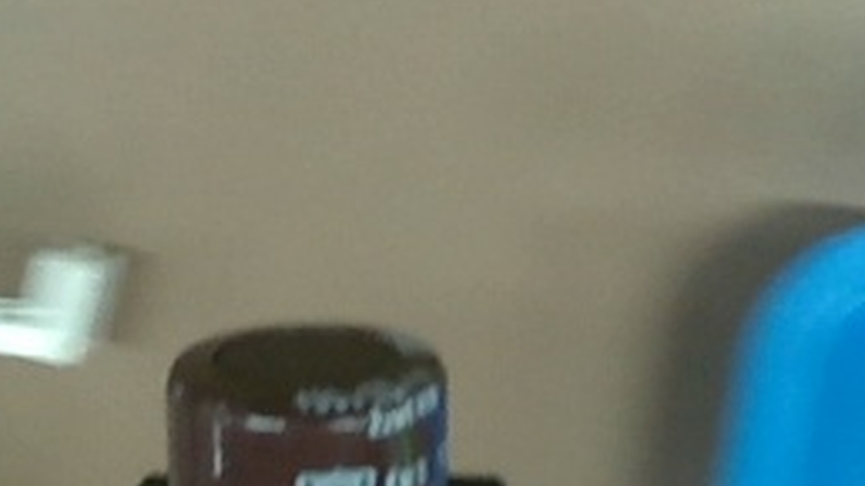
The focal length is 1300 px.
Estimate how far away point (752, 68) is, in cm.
32.5
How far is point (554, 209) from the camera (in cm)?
33.0
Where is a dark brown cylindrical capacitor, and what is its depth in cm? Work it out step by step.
Location: (303, 430)
Edge pixels: (169, 469), (444, 469)
Size in the image = 444 - 169 = 275 px
Physical size: about 2.8 cm
Distance from the camera = focal length * physical size / size in the image = 1300 * 2.8 / 275 = 13.2 cm
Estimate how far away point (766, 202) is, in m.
0.328
